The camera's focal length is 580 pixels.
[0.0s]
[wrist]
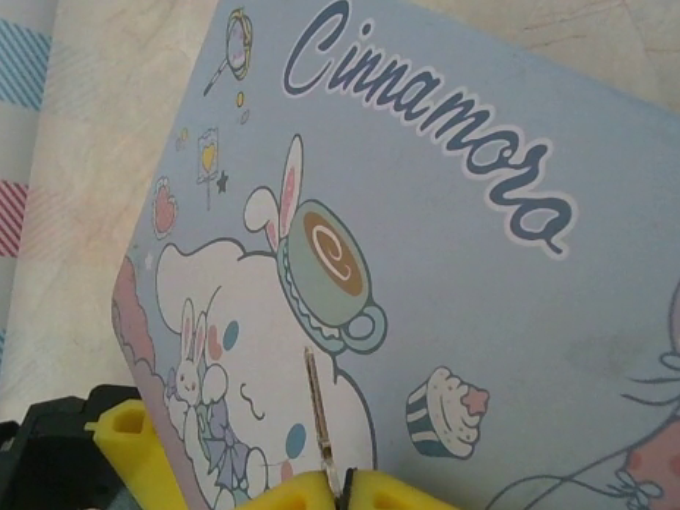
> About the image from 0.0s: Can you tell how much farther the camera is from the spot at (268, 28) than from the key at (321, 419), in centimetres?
It's 3.8 cm deeper.
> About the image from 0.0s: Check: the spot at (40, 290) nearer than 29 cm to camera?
No
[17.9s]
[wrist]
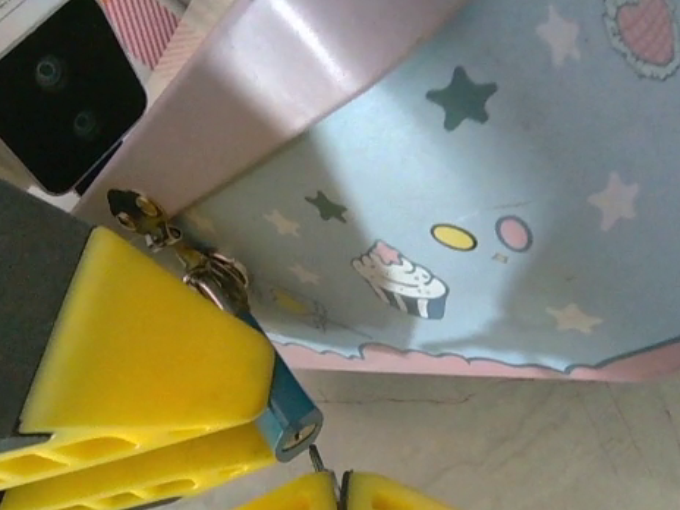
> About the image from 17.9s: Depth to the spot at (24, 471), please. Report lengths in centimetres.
Roughly 9.2 cm.
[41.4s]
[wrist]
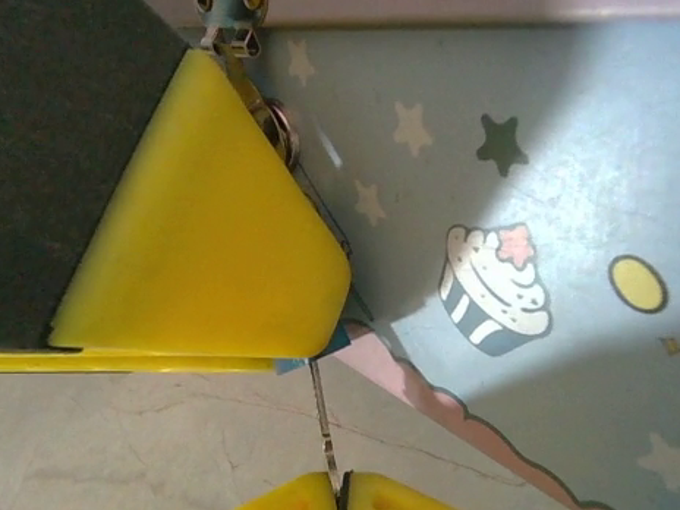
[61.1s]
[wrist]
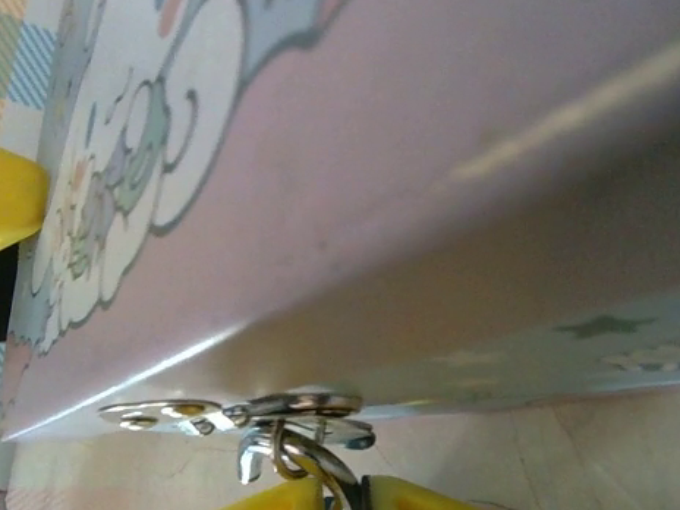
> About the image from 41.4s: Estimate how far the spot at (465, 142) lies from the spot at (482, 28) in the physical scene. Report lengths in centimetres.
Approximately 1.1 cm.
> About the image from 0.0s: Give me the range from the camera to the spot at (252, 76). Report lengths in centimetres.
Roughly 14.6 cm from the viewpoint.
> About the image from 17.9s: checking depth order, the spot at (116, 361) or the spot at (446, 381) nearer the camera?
Should be the spot at (116, 361).
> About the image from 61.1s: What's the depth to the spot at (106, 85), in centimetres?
About 9.0 cm from the camera.
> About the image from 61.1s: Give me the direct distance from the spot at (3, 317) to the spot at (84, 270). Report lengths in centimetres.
roughly 13.5 cm
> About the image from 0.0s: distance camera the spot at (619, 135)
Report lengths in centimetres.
Roughly 7.8 cm from the viewpoint.
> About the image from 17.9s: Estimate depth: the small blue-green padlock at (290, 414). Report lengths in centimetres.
Around 10.2 cm.
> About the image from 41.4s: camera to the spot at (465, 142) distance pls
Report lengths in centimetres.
6.2 cm, roughly.
